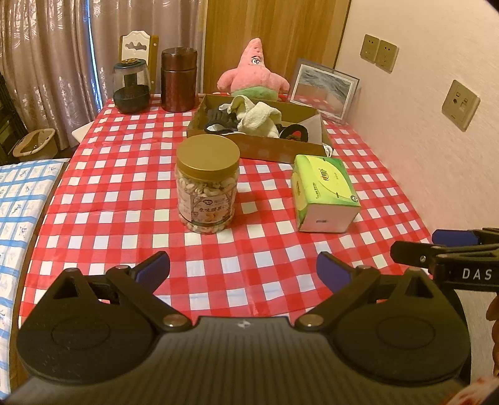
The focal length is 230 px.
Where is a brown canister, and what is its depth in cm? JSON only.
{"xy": [179, 62], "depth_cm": 56.4}
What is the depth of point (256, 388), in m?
0.036
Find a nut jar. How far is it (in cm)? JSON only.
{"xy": [206, 169], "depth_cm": 30.1}
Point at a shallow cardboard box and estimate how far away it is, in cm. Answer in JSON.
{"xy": [273, 149], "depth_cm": 51.1}
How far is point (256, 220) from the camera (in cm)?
41.7
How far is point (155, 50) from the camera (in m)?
0.958
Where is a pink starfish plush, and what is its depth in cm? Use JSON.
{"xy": [252, 80], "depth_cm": 64.0}
